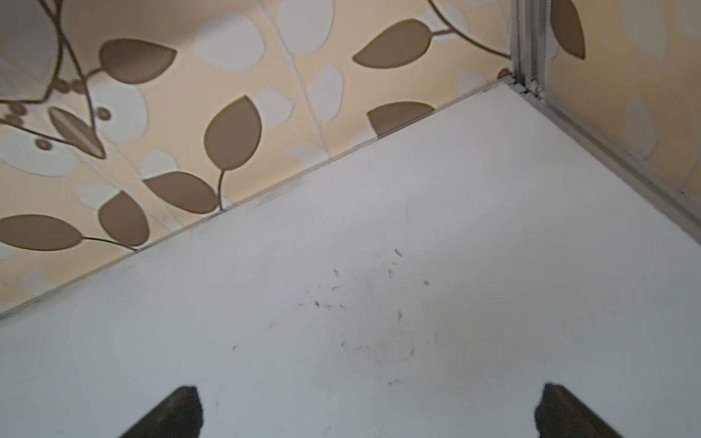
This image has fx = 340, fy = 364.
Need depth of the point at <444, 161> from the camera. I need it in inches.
16.7 inches.

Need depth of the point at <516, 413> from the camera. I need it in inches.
9.4 inches.

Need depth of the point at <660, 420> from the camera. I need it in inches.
8.1 inches.

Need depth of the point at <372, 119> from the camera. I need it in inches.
20.5 inches.

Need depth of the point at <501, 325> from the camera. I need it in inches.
11.0 inches.

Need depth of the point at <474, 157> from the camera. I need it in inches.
16.0 inches.

